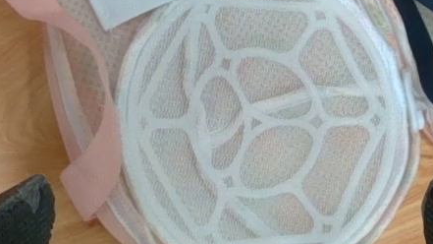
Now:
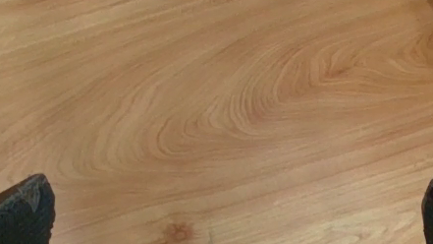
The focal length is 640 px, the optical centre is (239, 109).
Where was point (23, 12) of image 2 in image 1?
out of view
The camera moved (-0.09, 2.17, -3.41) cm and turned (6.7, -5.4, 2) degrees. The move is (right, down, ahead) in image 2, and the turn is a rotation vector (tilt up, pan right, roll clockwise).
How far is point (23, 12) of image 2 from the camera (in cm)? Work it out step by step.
Match in image 1: out of view, so can't triangulate
Depth ≈ 34.1 cm
